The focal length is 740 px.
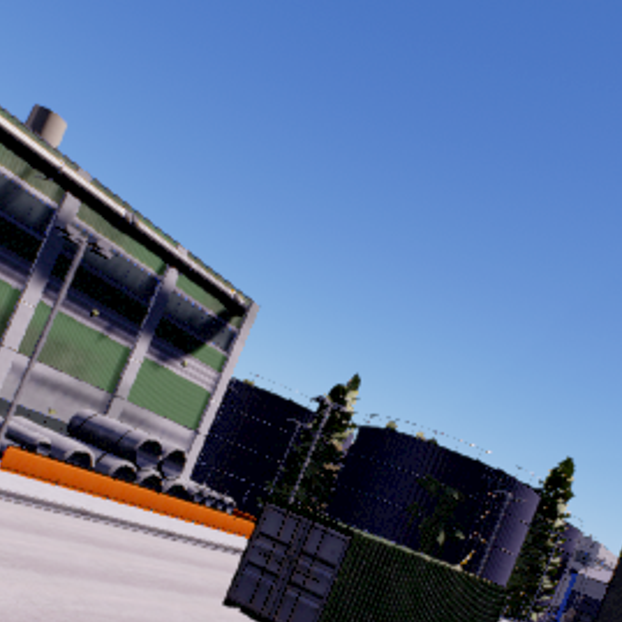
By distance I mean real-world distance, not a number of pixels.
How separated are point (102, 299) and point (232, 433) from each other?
33.2m

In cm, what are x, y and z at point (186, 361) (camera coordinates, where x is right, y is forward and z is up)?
(-810, 4930, -367)

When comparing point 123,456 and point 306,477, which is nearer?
point 123,456

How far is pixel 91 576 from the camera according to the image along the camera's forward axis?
17.8m

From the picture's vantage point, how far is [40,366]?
41.1 m

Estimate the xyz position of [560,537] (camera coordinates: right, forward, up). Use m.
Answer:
(25.71, 71.76, -23.23)

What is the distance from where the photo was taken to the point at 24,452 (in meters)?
30.3

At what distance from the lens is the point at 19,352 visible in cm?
3977

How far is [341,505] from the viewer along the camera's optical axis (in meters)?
65.6

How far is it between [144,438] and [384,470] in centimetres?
2975

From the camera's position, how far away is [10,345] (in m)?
39.4

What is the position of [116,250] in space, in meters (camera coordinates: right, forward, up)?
(-10.86, 44.12, 2.91)

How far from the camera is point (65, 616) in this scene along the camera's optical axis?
1357 cm

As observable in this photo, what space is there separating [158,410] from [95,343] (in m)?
6.83

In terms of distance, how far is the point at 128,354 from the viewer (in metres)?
45.8

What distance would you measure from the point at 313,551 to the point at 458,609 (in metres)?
7.26

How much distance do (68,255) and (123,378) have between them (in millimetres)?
7992

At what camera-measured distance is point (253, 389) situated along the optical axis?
247 ft

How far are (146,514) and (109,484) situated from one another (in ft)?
7.33
